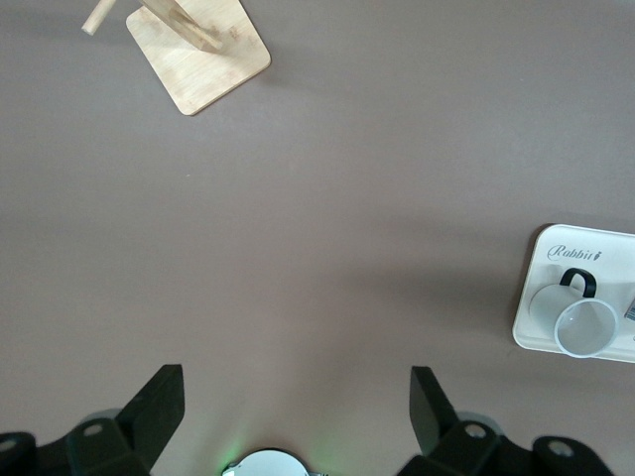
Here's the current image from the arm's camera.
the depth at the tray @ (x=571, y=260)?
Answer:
Approximately 0.634 m.
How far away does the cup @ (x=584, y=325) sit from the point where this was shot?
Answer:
Approximately 0.589 m.
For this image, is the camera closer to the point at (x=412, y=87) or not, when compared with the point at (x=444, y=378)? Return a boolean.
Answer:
True
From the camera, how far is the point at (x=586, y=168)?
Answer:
Approximately 0.605 m.
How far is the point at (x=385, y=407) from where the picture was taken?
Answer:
Approximately 0.697 m.
